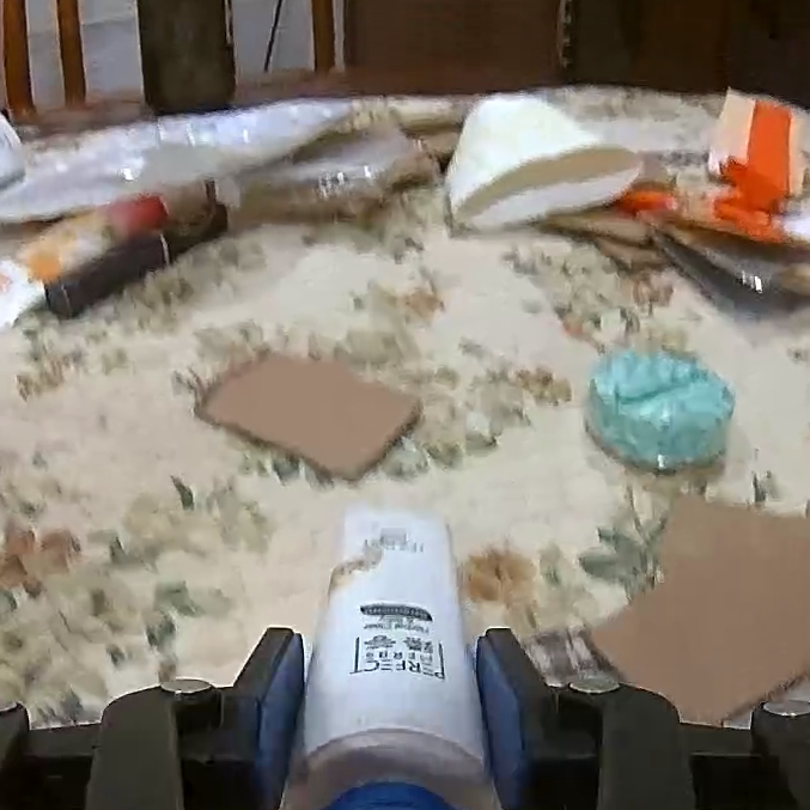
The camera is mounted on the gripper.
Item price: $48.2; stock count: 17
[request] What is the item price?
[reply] $48.2
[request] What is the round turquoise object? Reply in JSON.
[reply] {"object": "a round turquoise item in shiny, crinkled wrapping"}
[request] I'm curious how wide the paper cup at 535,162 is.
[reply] The paper cup at 535,162 is approximately 75 millimetres in width.
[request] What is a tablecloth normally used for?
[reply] Covering and protecting a table
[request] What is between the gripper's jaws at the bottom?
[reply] It is a white tube or bottle with dark printing on it.
